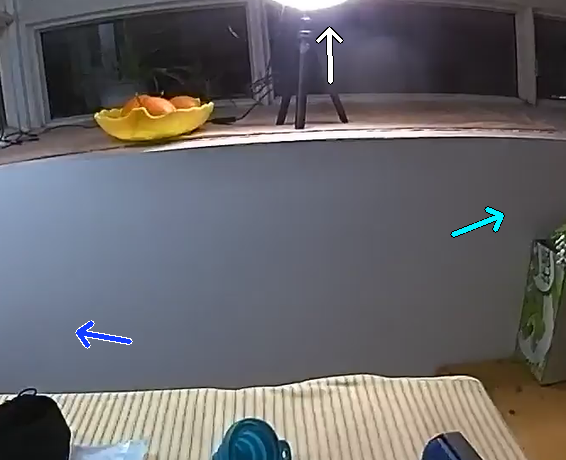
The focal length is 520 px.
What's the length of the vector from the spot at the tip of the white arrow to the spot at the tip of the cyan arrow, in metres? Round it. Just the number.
0.84
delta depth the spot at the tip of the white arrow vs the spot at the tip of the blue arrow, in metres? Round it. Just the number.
0.60
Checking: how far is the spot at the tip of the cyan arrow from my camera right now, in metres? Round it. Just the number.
0.86
